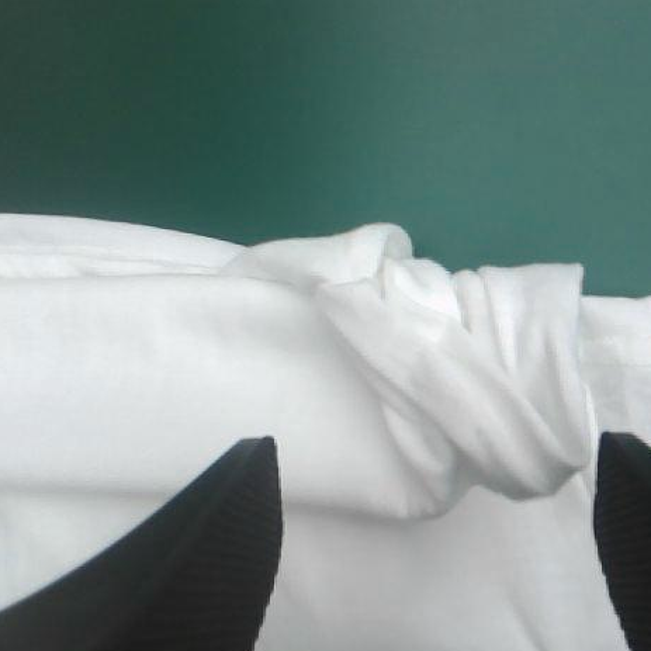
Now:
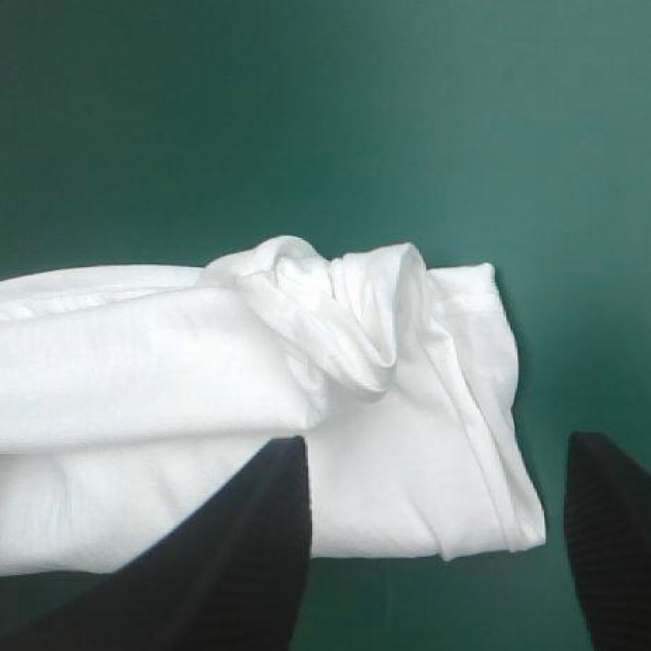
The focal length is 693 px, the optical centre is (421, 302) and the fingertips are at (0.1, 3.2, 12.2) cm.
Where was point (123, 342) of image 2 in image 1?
[110, 339]
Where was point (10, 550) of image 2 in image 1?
out of view
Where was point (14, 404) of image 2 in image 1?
out of view
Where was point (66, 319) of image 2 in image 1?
[20, 290]
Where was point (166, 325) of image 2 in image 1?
[181, 325]
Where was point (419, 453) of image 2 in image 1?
[533, 547]
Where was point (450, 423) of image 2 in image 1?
[577, 509]
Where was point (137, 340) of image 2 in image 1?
[133, 341]
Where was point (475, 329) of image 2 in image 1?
[634, 389]
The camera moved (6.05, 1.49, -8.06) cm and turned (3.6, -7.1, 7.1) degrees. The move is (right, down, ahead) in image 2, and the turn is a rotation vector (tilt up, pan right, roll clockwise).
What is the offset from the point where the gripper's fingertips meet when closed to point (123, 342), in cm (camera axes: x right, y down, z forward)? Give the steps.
Same point in image 1: (110, 339)
Lens distortion: small
With the camera's turn undone = (110, 339) rotated by (-3.6, 7.1, -7.1) degrees = (216, 412)
Parallax in x = 216 − 123 = 93 px
Pixels from centre = 216 − 421 = -205 px
Depth = (focal length × move right − pixels from centre × move ahead) ÷ parallax = (693 × 6.05 − (-205) × (-8.06)) ÷ 93 = (4192.65 − 1652.3) ÷ 93 = 2540.35 ÷ 93 = 27.3 cm
Right of the camera = (x − centre x) × depth ÷ focal length = (123 − 421) × 27.3 ÷ 693 = -11.7 cm
Down from the camera = (y − centre y) × depth ÷ focal length = (342 − 302) × 27.3 ÷ 693 = 1.6 cm
Offset = (right, down, depth) − fingertips = (-11.7, 1.6, 27.3) − (0.1, 3.2, 12.2) = (-11.8, -1.6, 15.1) cm
Is that point where the fingertips would close? no
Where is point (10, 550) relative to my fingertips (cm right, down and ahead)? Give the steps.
Same point in image 1: out of view, so can't triangulate
Estimated depth ≈ 28.7 cm
Right of the camera ≈ -16.8 cm
Down from the camera ≈ 10.2 cm
Offset = (right, down, depth) − fingertips = (-16.8, 10.2, 28.7) − (0.1, 3.2, 12.2) = (-16.9, 7.0, 16.5) cm
Is that point where the fingertips would close? no
